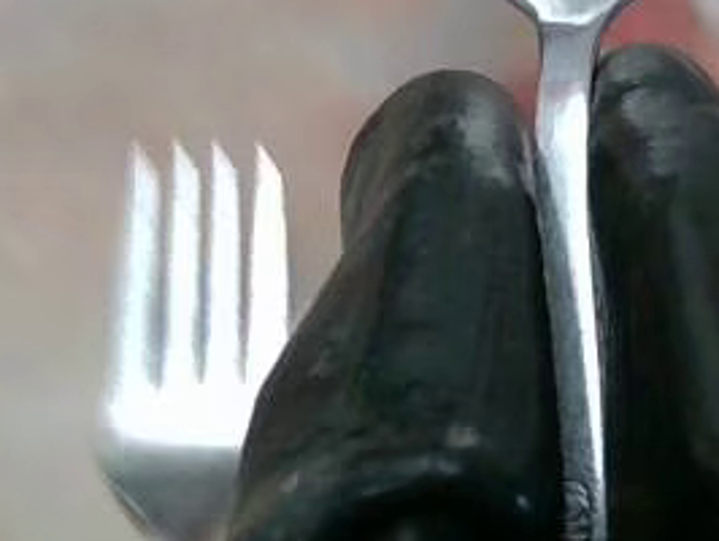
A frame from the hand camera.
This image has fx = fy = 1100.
> What's the camera depth reading for the point at (131, 274) (meters)?
0.186 m
> From where the camera sits, does the point at (371, 9) lie nearer than the point at (39, 334)?
Nope
> How far is the point at (25, 169) from me, looking through this camera (meters)?
0.207 m
